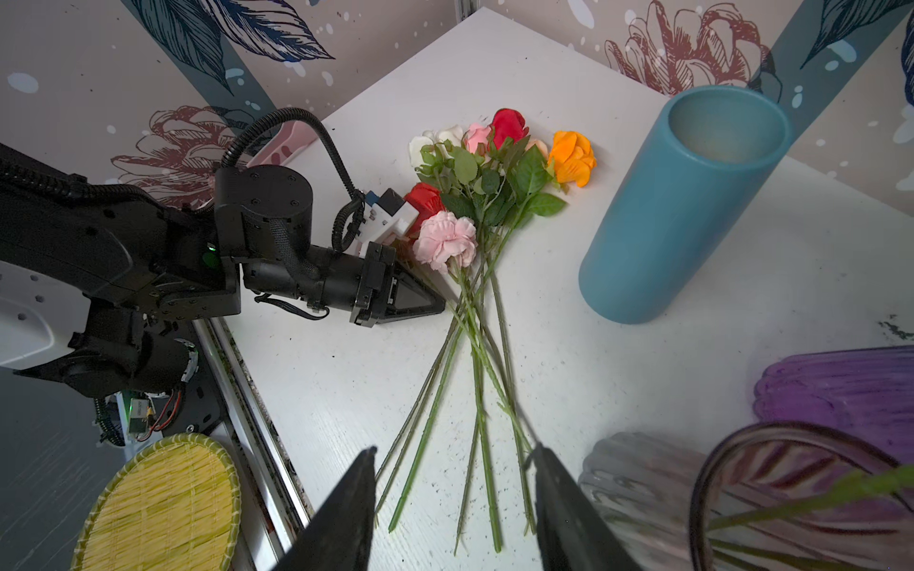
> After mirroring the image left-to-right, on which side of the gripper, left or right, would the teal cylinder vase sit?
left
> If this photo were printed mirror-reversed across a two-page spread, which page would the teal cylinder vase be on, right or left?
left
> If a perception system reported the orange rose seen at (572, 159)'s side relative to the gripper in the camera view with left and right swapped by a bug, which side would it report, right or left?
left
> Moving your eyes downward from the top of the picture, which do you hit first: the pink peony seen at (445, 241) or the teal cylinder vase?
the teal cylinder vase
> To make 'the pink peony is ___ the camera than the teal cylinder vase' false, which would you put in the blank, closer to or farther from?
closer to
